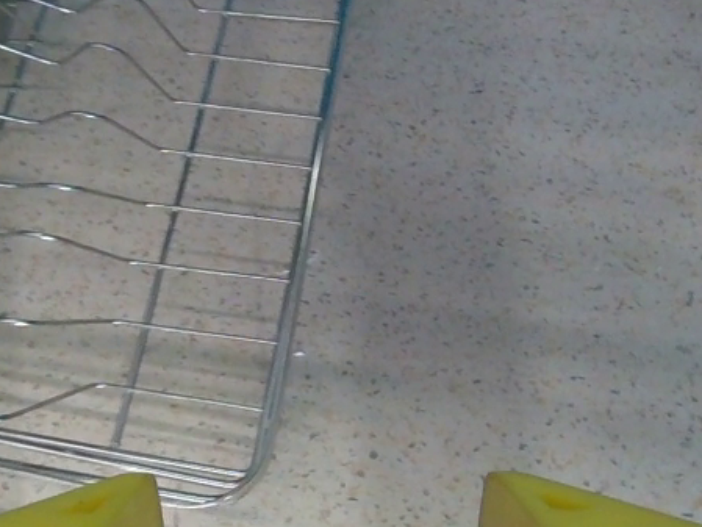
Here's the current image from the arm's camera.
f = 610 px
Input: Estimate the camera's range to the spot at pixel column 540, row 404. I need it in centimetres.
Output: It's about 28.7 centimetres away.
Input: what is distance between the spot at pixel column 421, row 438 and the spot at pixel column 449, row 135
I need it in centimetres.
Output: Roughly 16.1 centimetres in a straight line.
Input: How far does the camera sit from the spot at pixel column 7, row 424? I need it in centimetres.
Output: The depth is 28.8 centimetres.
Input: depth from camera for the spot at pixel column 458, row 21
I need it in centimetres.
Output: Looks like 36.4 centimetres.
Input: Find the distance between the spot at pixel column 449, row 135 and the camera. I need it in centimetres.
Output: The depth is 33.8 centimetres.
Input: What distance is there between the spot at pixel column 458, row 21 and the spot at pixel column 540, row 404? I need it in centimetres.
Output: 22.2 centimetres or so.
